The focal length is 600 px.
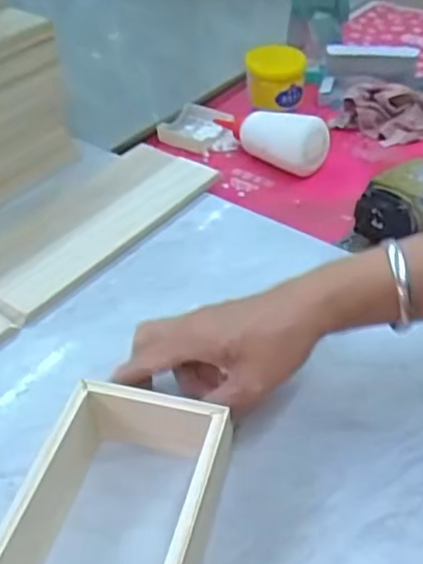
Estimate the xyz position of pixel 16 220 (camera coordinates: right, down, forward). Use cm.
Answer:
(-19.6, -6.2, 61.9)

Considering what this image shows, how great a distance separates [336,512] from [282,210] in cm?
35.5

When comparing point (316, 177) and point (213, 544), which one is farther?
point (316, 177)

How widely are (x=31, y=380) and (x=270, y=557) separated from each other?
0.731 feet

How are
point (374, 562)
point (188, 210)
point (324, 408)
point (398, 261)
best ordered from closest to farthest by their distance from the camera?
1. point (374, 562)
2. point (398, 261)
3. point (324, 408)
4. point (188, 210)

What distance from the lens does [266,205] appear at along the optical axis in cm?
65.1

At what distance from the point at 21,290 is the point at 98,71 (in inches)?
19.08

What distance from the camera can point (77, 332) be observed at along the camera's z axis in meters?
0.498

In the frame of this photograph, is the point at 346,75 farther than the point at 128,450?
Yes

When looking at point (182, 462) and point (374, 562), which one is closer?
point (374, 562)

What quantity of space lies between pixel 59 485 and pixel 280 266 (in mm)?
270

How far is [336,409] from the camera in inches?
16.99

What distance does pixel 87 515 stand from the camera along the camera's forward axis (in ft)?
1.263

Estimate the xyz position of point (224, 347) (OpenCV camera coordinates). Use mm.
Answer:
(8, 42, 377)

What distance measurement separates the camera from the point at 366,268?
0.379m

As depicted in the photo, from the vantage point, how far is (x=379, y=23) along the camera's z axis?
40.59 inches

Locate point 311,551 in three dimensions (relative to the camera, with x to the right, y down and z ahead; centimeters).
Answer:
(6.1, 16.4, 35.6)

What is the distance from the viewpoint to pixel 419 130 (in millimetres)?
729

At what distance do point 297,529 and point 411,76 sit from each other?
2.264 ft

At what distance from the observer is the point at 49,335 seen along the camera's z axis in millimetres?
497

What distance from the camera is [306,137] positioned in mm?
666

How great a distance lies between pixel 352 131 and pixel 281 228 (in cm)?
24.3

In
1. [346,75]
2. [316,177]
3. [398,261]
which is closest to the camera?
[398,261]
